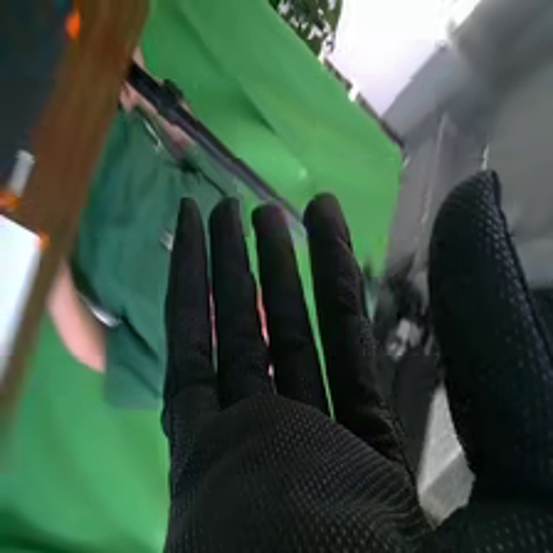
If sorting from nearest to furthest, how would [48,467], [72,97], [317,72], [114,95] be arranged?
1. [72,97]
2. [114,95]
3. [48,467]
4. [317,72]

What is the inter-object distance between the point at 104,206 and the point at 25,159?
1.729 feet

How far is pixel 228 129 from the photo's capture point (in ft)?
4.345

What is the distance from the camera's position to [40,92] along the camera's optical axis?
261mm

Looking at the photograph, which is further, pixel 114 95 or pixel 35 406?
pixel 35 406

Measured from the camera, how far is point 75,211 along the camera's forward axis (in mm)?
367

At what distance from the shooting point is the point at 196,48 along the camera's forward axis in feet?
4.258

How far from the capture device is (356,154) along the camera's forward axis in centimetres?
153.8

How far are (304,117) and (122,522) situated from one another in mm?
1335

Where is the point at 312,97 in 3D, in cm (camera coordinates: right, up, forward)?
(17.5, 52.7, 147.3)

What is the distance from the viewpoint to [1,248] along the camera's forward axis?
26.2cm

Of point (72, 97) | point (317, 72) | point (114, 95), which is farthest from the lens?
point (317, 72)

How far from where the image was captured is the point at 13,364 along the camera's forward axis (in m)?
0.321

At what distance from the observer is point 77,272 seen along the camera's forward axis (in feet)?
2.483

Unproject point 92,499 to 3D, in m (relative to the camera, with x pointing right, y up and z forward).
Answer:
(-0.757, -0.514, 1.120)

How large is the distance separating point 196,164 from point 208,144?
0.438m

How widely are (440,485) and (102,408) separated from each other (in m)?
1.920

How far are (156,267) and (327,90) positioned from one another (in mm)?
1096

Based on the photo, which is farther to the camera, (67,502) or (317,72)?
(317,72)

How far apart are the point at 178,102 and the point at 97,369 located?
0.574 meters

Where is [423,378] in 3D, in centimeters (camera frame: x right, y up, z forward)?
(117.3, -47.7, 225.6)

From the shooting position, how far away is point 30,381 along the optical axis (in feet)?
3.632

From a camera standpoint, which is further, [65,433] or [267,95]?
[267,95]
